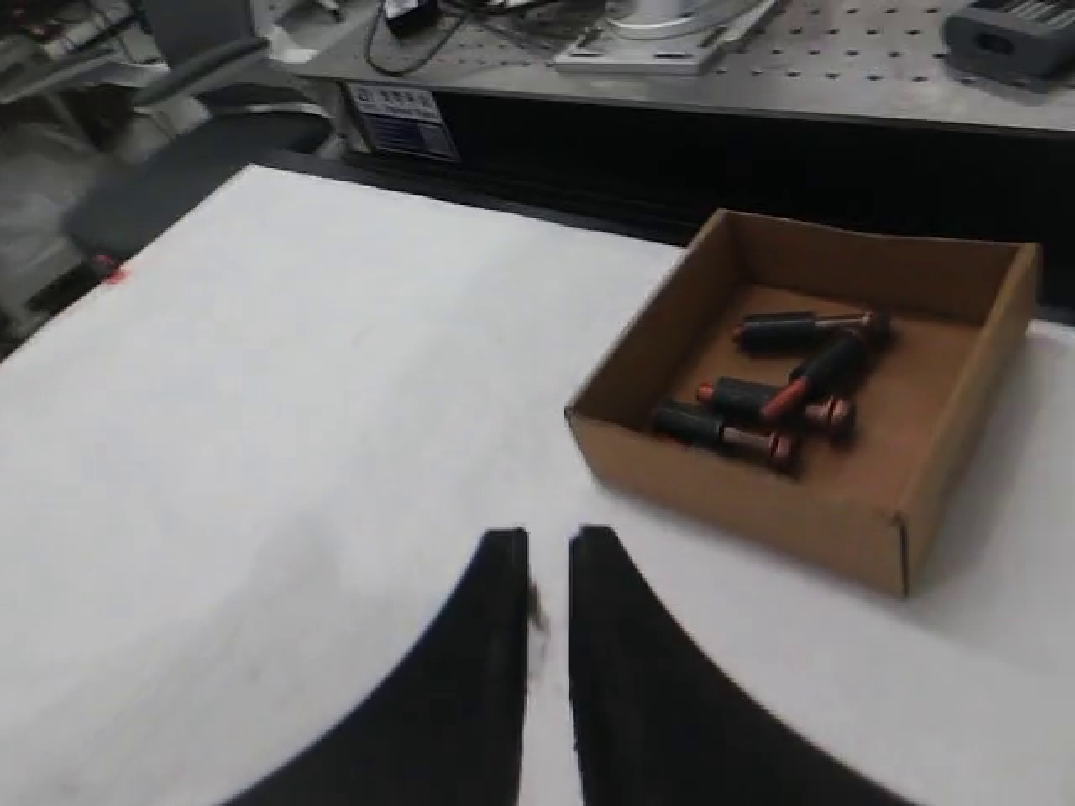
To slide the box seen at column 860, row 511 toward the centre of the photo, which side of it should you push on, right or left?
right
Which half of the photo could be discarded by mistake without losing the box seen at column 860, row 511, left or right?
left
